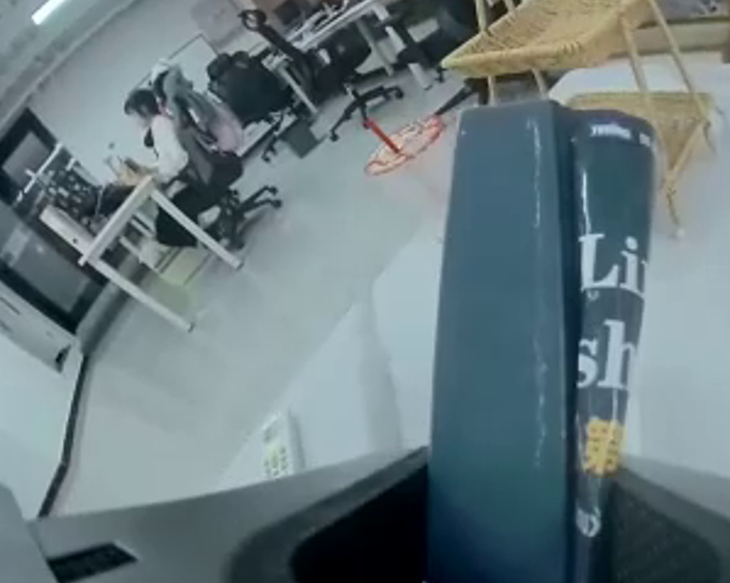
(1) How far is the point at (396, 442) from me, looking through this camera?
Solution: It's 37.2 centimeters away.
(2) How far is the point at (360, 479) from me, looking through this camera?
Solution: It's 8.9 centimeters away.
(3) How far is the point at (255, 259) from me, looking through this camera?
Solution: It's 233.7 centimeters away.
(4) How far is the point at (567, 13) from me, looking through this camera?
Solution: It's 30.4 centimeters away.
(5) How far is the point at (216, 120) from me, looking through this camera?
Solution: It's 236.9 centimeters away.
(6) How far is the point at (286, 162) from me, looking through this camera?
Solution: It's 345.4 centimeters away.
